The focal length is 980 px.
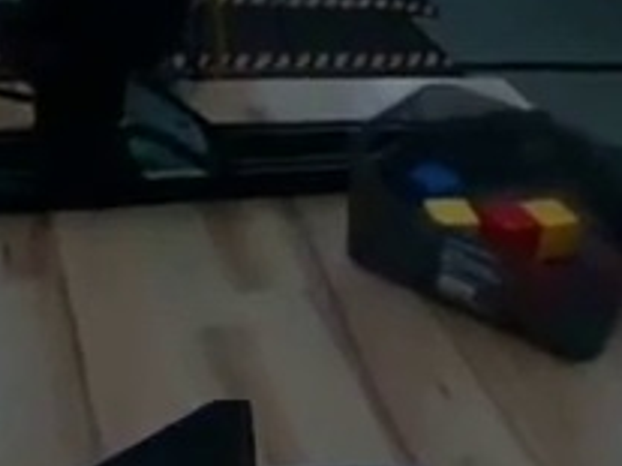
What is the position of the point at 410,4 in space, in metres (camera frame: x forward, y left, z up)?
(3.560, -0.367, 0.825)

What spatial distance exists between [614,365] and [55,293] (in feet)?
1.082

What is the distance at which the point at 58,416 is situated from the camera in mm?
489

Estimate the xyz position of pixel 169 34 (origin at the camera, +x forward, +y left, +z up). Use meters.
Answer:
(0.579, 0.079, 0.114)

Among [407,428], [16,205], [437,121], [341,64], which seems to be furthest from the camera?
[341,64]

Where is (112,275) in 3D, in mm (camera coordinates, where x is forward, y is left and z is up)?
(593, 115, -25)

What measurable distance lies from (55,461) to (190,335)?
0.371ft

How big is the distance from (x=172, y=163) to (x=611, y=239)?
303 mm

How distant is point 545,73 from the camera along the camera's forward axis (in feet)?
10.614

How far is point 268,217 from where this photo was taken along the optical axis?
0.665 m

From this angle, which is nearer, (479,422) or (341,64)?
(479,422)

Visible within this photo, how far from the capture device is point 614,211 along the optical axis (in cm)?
65.9

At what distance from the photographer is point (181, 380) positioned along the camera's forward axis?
52.0cm

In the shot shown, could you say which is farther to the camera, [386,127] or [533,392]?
[386,127]

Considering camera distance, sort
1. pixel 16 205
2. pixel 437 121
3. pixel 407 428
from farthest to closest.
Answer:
pixel 437 121 > pixel 16 205 > pixel 407 428

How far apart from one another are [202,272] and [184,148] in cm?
10.9

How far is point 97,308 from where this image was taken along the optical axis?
56.4cm

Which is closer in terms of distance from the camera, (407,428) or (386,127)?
(407,428)

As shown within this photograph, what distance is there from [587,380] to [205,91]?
0.390 m

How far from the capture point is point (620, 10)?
12.753 ft

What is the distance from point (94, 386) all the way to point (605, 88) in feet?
9.772

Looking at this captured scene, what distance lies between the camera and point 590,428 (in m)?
0.524

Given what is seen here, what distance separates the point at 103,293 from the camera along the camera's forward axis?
1.888 ft
